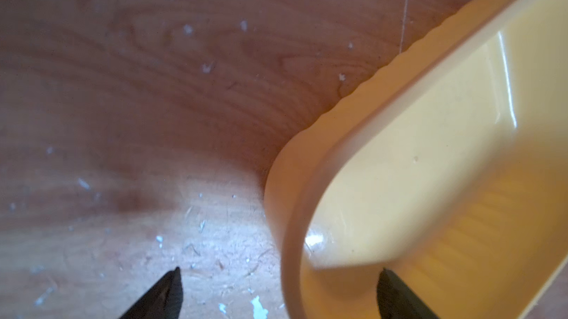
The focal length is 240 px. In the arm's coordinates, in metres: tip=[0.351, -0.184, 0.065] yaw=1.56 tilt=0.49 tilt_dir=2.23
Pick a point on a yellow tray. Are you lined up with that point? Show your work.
Yellow tray: pixel (447, 180)
Spot straight below the gripper: (248, 226)
Gap right in the picture ≈ 0.165 m
Gap up in the picture ≈ 0.008 m
Picture right, in the arm's axes = (cos(yaw), sin(yaw)) = (cos(1.56), sin(1.56)) = (0.011, 1.000)
Picture up, in the arm's axes = (-sin(yaw), cos(yaw)) = (-1.000, 0.011)
Move = gap right × picture right + gap up × picture up = 0.165 × (0.011, 1.000) + 0.008 × (-1.000, 0.011) = (-0.006, 0.165) m
New position = tip + move = (0.351, -0.184) + (-0.006, 0.165) = (0.345, -0.019) m
Length of the move = √((-0.006)² + 0.165²) = 0.165 m
Lined up (within 0.02 m)? 0.165 ≥ 0.02, so no
